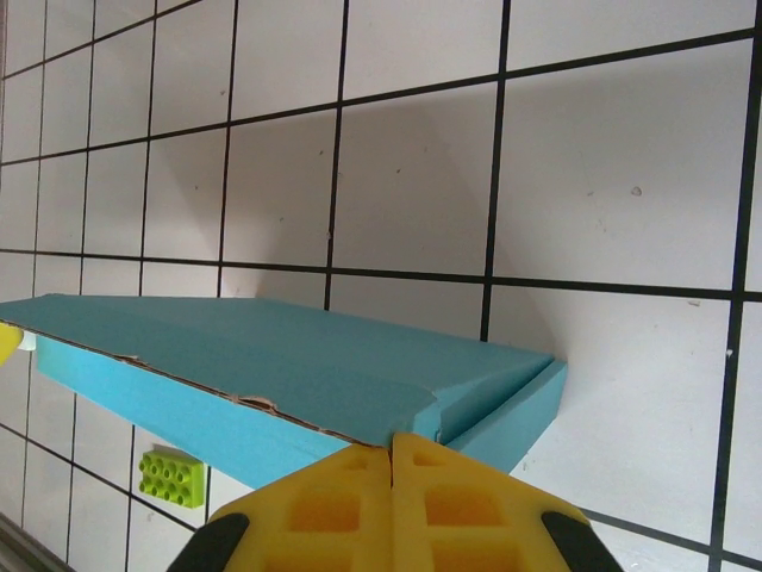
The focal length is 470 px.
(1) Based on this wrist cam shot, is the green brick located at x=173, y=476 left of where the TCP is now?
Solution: Yes
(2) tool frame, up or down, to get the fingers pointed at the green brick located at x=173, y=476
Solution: down
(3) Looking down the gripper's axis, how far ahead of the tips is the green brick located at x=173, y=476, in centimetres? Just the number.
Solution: 18.0
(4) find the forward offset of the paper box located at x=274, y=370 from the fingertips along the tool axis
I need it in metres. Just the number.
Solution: 0.037
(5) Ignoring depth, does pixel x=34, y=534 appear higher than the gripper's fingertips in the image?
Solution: No
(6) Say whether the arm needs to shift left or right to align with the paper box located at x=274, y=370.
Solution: left
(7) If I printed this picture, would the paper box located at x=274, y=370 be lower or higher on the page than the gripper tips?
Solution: Higher
